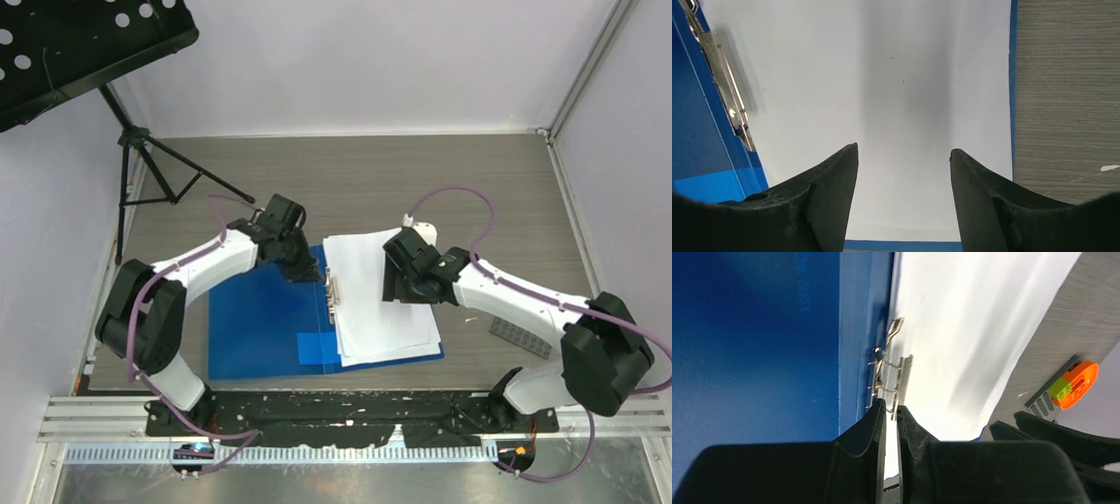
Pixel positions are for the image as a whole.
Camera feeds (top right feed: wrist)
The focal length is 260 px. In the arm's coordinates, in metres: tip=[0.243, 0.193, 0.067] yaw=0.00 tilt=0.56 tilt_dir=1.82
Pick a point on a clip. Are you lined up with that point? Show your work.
Clip: pixel (717, 79)
Where the gripper would land: (915, 122)
Error right in the image ≈ -0.146 m
Error up in the image ≈ 0.034 m
Image right, in the arm's axes = (cos(yaw), sin(yaw)) = (cos(0.00), sin(0.00)) = (1.000, 0.000)
Image up, in the arm's axes = (-sin(yaw), cos(yaw)) = (0.000, 1.000)
Move = error right × image right + error up × image up = -0.146 × (1.000, 0.000) + 0.034 × (0.000, 1.000) = (-0.146, 0.034) m
Goal = tip + move = (0.243, 0.193) + (-0.146, 0.034) = (0.097, 0.227) m
Length of the move = √((-0.146)² + 0.034²) = 0.150 m
Lined up (within 0.02 m)? 0.150 ≥ 0.02, so no
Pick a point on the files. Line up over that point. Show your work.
Files: pixel (892, 82)
Where the gripper would land: (915, 122)
Error right in the image ≈ -0.017 m
Error up in the image ≈ 0.031 m
Image right, in the arm's axes = (cos(yaw), sin(yaw)) = (cos(0.00), sin(0.00)) = (1.000, 0.000)
Image up, in the arm's axes = (-sin(yaw), cos(yaw)) = (0.000, 1.000)
Move = error right × image right + error up × image up = -0.017 × (1.000, 0.000) + 0.031 × (0.000, 1.000) = (-0.017, 0.031) m
Goal = tip + move = (0.243, 0.193) + (-0.017, 0.031) = (0.226, 0.224) m
Length of the move = √((-0.017)² + 0.031²) = 0.035 m
Lined up before the move (within 0.02 m)? 0.035 ≥ 0.02, so no
